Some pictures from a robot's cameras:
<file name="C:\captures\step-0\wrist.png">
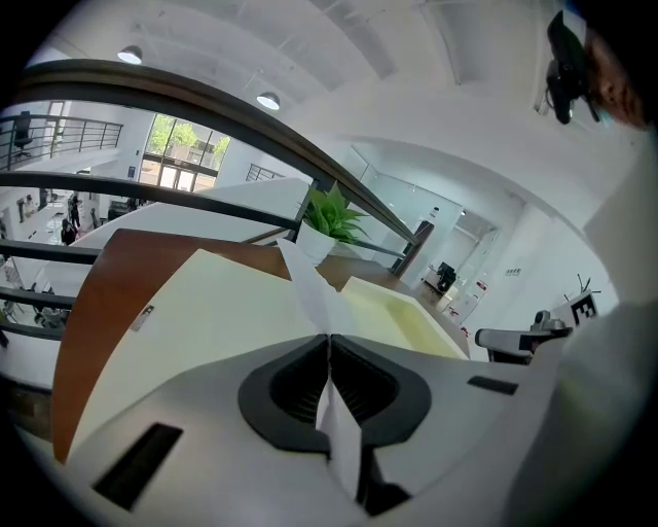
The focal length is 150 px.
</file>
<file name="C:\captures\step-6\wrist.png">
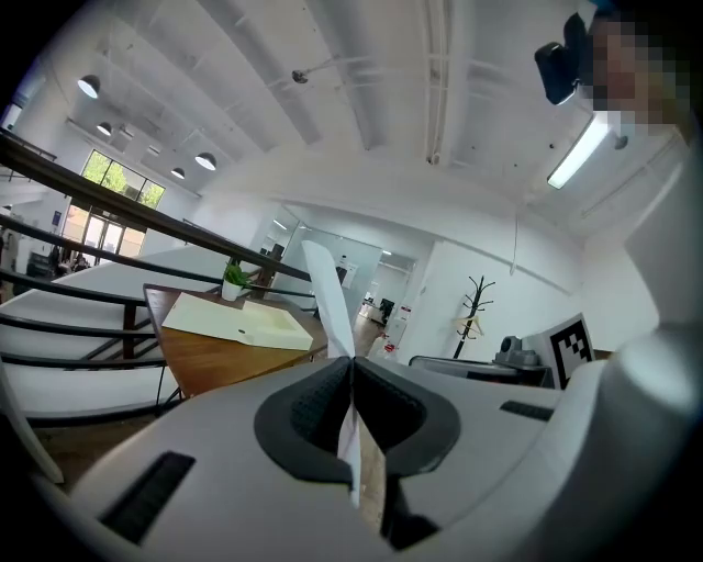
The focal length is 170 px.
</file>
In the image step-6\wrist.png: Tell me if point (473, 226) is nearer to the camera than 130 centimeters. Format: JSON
{"result": false}
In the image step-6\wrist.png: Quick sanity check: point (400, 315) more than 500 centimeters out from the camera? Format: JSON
{"result": false}
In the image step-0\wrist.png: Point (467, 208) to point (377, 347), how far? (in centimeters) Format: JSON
{"result_cm": 396.6}
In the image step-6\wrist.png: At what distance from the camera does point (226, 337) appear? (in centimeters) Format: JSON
{"result_cm": 45.4}
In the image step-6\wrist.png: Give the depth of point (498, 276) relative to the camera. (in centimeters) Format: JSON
{"result_cm": 180.0}
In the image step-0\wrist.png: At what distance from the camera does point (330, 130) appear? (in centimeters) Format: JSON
{"result_cm": 268.6}
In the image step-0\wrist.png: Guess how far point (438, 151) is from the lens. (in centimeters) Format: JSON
{"result_cm": 144.5}
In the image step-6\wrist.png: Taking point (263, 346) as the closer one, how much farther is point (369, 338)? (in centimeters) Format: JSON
{"result_cm": 372.4}
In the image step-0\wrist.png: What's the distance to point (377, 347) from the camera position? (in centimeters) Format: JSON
{"result_cm": 8.1}
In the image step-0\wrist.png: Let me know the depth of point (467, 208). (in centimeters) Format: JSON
{"result_cm": 251.3}
